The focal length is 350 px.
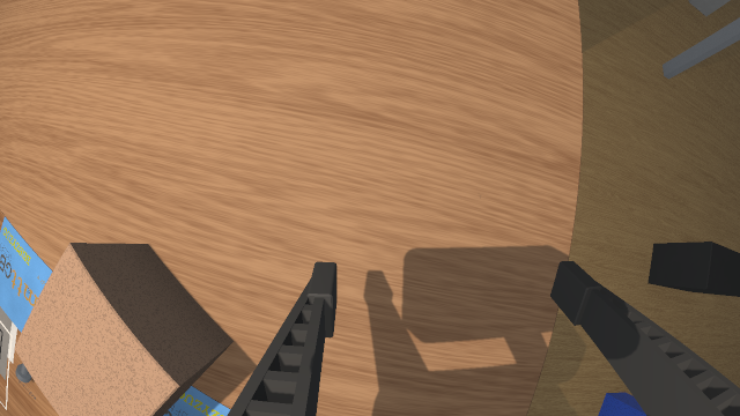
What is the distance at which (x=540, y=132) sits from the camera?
199mm

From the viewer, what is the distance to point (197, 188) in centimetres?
18.5

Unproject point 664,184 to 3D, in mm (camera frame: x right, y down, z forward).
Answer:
(1383, -111, 1220)

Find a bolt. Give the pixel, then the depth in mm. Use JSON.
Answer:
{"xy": [22, 373], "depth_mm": 151}

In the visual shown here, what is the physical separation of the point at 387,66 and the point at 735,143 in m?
2.584

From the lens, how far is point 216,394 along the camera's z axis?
17.3cm

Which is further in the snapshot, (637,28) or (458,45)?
(637,28)

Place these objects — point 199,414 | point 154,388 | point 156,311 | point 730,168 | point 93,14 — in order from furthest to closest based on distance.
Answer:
1. point 730,168
2. point 93,14
3. point 199,414
4. point 156,311
5. point 154,388

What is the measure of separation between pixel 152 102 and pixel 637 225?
5.404 ft

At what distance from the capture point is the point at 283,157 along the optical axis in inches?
7.44

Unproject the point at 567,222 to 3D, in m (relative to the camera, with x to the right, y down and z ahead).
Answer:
(0.124, 0.009, 0.194)

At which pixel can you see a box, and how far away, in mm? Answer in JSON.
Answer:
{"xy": [117, 334], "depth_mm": 107}

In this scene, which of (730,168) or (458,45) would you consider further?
(730,168)

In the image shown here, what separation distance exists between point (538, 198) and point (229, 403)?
8.83 inches

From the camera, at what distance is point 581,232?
117.2 cm

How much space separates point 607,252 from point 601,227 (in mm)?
108

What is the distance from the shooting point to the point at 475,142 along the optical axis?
195mm

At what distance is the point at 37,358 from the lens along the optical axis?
0.102 metres

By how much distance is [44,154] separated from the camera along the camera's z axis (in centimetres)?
18.0
